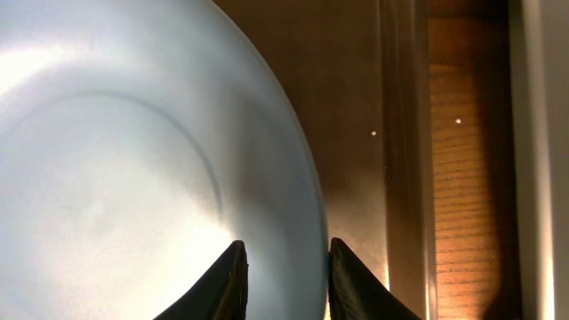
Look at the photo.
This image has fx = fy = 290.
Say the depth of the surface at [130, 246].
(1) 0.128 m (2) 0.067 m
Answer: (1) 0.128 m
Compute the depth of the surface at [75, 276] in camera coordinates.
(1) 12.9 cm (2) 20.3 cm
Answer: (1) 12.9 cm
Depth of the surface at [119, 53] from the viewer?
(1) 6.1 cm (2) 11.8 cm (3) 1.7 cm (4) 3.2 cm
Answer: (2) 11.8 cm
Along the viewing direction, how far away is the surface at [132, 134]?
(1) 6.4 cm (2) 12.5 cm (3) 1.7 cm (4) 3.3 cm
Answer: (2) 12.5 cm
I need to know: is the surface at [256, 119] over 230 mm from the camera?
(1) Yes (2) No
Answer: (2) No
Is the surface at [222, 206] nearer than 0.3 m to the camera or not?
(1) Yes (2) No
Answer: (1) Yes
